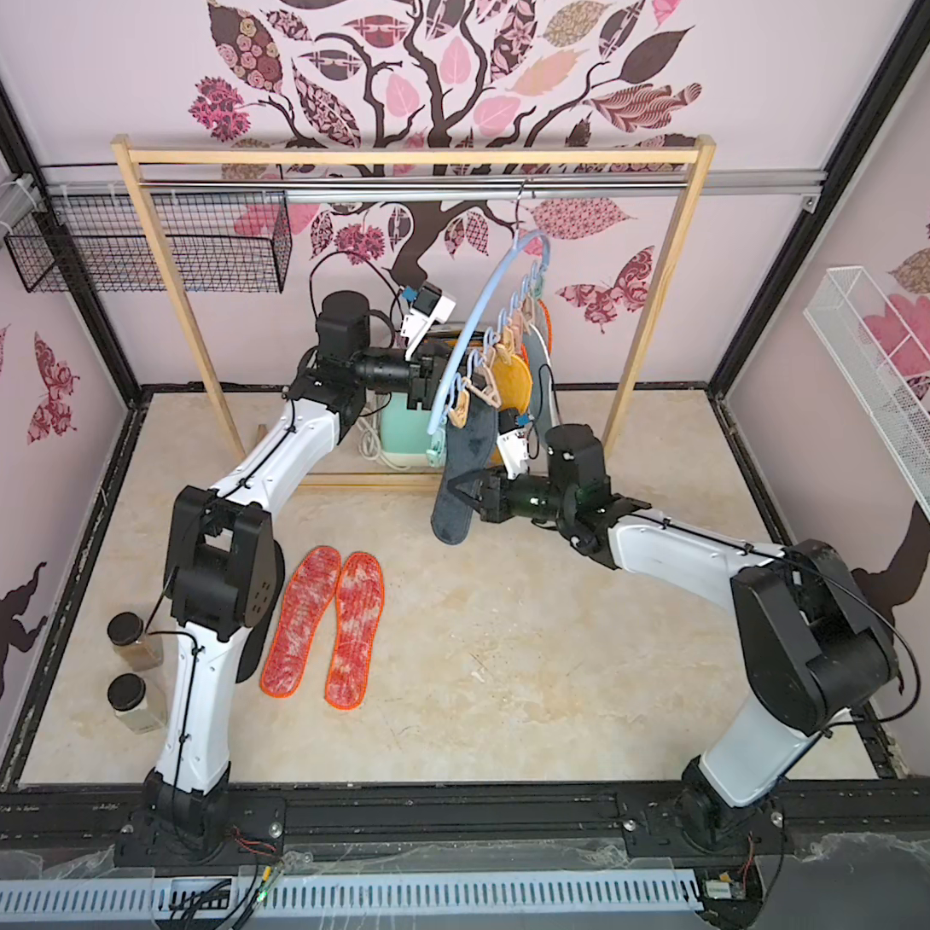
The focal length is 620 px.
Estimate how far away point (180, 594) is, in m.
0.594
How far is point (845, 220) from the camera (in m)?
0.951
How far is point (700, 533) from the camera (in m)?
0.598
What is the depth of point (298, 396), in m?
0.722
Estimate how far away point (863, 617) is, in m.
0.493
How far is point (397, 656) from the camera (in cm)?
89.7
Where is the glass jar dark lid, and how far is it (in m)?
(139, 649), 0.823 m
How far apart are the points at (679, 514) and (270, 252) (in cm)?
78.9
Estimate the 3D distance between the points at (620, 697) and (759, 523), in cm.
41.1
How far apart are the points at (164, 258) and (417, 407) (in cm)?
34.6
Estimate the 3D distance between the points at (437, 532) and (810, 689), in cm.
50.9
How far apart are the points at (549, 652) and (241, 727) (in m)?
0.442
